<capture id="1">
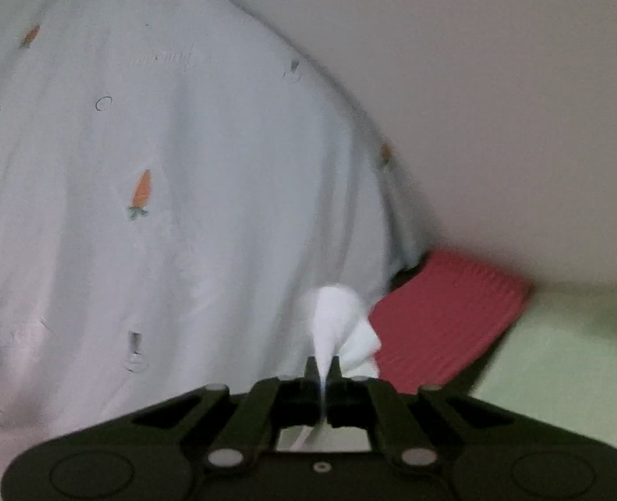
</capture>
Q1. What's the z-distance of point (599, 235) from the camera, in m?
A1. 0.300

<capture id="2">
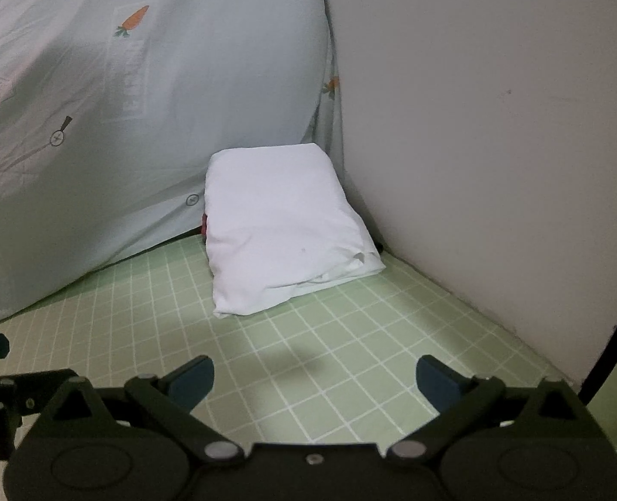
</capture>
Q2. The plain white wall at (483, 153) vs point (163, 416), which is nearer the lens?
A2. point (163, 416)

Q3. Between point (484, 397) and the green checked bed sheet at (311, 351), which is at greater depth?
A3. green checked bed sheet at (311, 351)

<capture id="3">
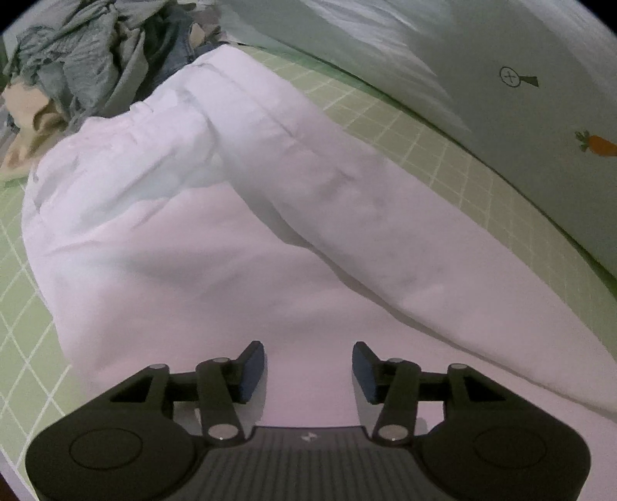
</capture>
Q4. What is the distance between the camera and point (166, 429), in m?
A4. 0.056

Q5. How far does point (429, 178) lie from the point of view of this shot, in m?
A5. 0.282

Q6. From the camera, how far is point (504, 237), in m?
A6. 0.267

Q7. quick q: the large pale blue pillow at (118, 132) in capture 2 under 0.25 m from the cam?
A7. No.

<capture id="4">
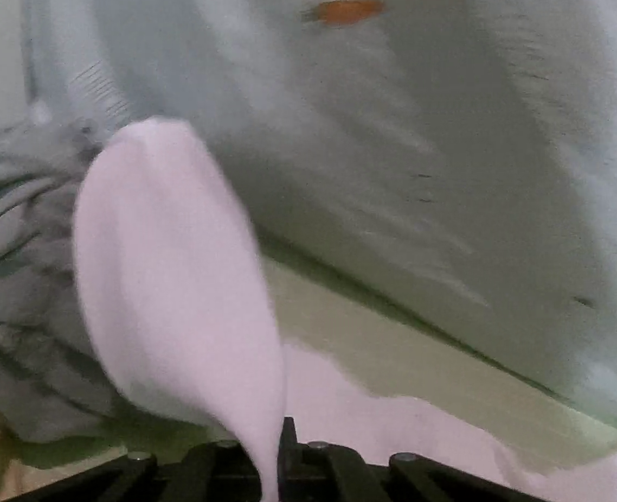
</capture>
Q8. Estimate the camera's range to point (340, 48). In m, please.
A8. 0.345

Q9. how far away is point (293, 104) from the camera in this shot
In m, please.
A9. 0.391

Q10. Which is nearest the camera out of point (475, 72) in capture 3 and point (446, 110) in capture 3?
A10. point (475, 72) in capture 3

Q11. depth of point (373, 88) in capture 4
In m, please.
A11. 0.355

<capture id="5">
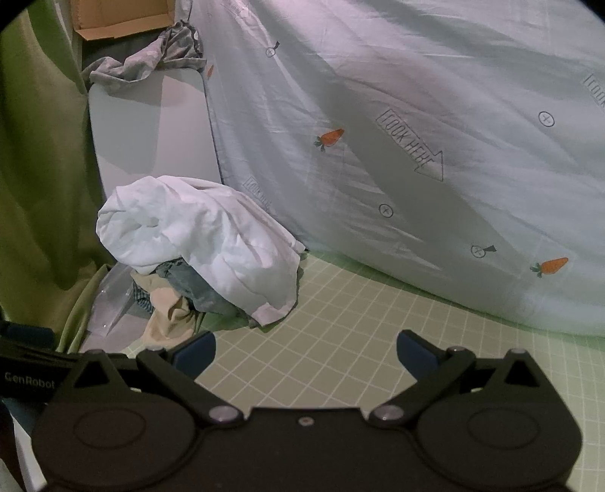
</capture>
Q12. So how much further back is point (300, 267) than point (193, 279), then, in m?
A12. 0.206

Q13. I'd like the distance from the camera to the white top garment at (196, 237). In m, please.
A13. 0.456

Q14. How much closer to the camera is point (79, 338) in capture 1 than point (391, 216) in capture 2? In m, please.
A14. 0.226

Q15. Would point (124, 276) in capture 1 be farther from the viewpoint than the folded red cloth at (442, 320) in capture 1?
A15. No.

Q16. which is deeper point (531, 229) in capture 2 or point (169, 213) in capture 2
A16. point (169, 213) in capture 2

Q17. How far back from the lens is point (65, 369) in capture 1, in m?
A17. 0.321

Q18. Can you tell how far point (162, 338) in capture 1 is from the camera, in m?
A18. 0.378

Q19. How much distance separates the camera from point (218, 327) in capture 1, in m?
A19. 0.411

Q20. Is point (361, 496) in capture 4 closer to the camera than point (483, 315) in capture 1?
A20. Yes.

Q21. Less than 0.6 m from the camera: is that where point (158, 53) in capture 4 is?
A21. Yes.

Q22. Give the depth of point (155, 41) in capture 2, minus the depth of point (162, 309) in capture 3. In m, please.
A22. 0.228

